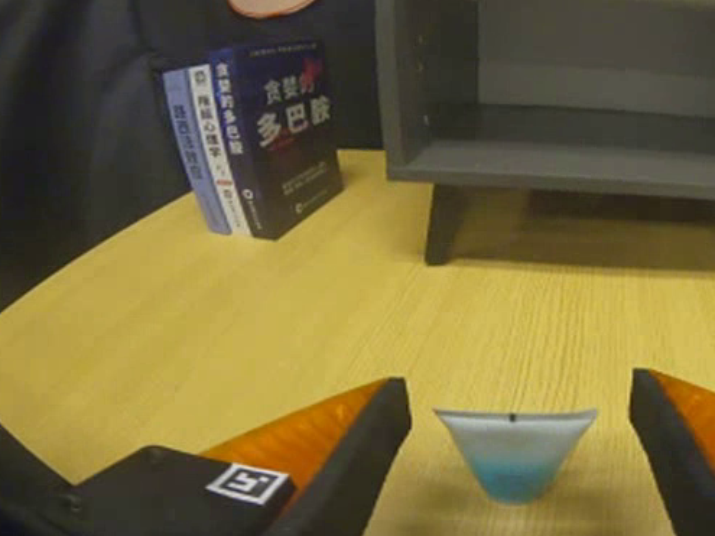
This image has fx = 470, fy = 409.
Prompt: is the camera less than 30 inches away from the spot at pixel column 124, row 148
Return a boolean.
Response: False

Prompt: is the camera less than 4 inches away from the spot at pixel column 634, row 484
Return a boolean.
Response: False

Prompt: is the camera less than 1.7 inches away from the spot at pixel column 243, row 468
Return a boolean.
Response: False

Prompt: is the camera less than 1 inch away from the spot at pixel column 691, row 458
Return a boolean.
Response: False

Prompt: is the camera less than 6 inches away from the spot at pixel column 244, row 457
Return a boolean.
Response: True

Prompt: is the camera less than 6 inches away from the spot at pixel column 465, row 405
Return a boolean.
Response: False

Prompt: Give the depth of the spot at pixel column 184, row 484 relative to the camera.
Response: 3 inches

